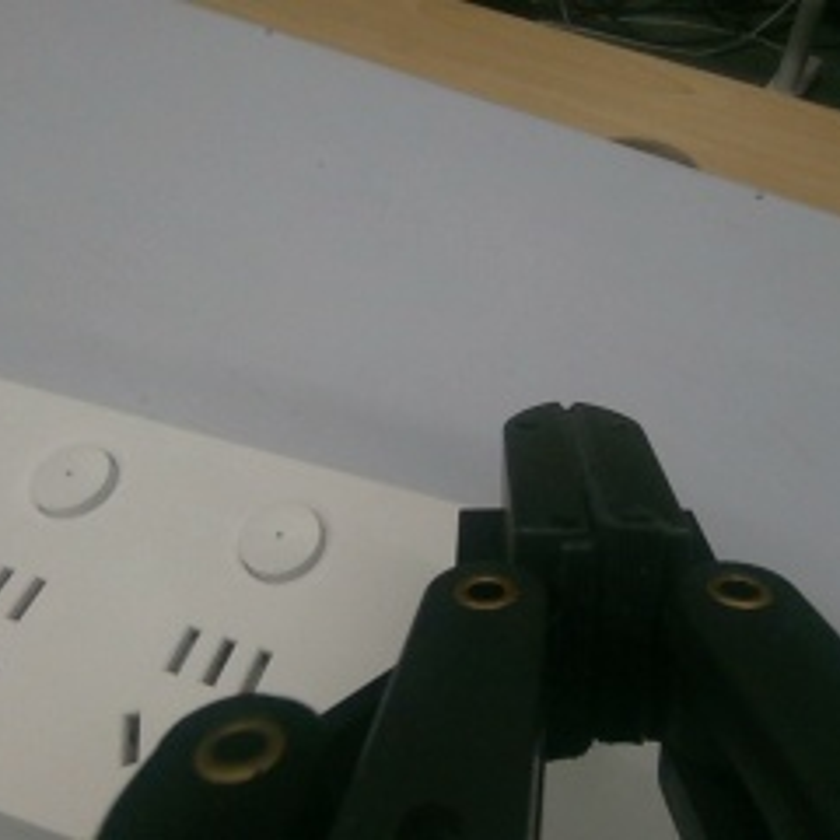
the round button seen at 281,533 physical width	14 millimeters
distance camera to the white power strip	128 millimeters
